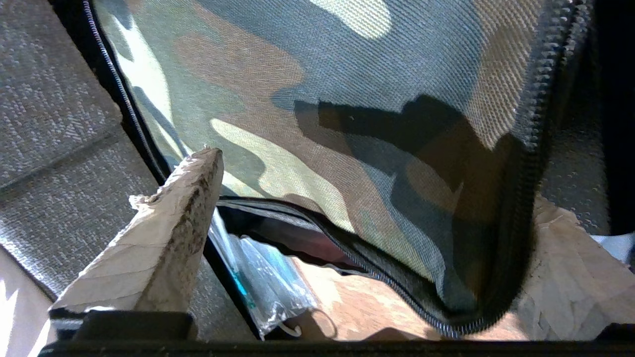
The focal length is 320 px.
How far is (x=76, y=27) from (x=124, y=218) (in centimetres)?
30.3

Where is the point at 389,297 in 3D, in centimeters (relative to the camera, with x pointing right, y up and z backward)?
(11.3, -18.5, -50.1)

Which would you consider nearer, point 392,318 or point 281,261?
point 392,318

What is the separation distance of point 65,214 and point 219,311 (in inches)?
13.18

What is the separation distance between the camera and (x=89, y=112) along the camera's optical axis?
18.54 inches

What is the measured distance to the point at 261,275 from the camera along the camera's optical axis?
0.660 metres

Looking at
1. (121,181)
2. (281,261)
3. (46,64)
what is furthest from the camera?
(281,261)

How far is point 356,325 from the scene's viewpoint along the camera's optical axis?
62.2 cm

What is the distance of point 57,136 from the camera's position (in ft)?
1.453

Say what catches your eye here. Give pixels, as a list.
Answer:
- camouflage panel (347, 99)

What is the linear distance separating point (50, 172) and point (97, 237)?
0.118 m

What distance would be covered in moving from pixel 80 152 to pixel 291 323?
0.605 m

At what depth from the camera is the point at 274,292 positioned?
0.669 meters

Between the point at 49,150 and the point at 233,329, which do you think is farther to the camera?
the point at 233,329

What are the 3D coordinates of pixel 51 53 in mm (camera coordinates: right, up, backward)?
(-369, 176, -439)

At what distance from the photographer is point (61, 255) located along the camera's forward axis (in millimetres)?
470

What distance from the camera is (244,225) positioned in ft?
0.963

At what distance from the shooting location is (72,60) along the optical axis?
0.457m
